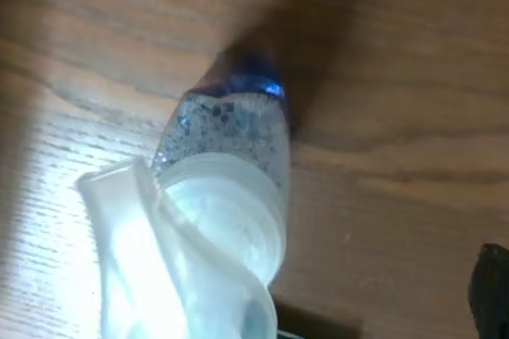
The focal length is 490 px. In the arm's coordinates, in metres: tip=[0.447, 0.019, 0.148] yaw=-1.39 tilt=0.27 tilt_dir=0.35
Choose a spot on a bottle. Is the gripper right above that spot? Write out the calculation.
Bottle: pixel (212, 184)
Going straight down, the gripper lands at: (228, 280)
Gap right in the image ≈ -0.006 m
Gap up in the image ≈ 0.006 m
Image right, in the arm's axes = (cos(yaw), sin(yaw)) = (cos(-1.39), sin(-1.39)) = (0.180, -0.984)
Image up, in the arm's axes = (-sin(yaw), cos(yaw)) = (0.984, 0.180)
Move = gap right × image right + gap up × image up = -0.006 × (0.180, -0.984) + 0.006 × (0.984, 0.180) = (0.005, 0.007) m
Goal = tip + move = (0.447, 0.019) + (0.005, 0.007) = (0.452, 0.026) m
Distance to move = √(0.005² + 0.007²) = 0.009 m
Lined up (within 0.02 m)? 0.009 < 0.02, so yes
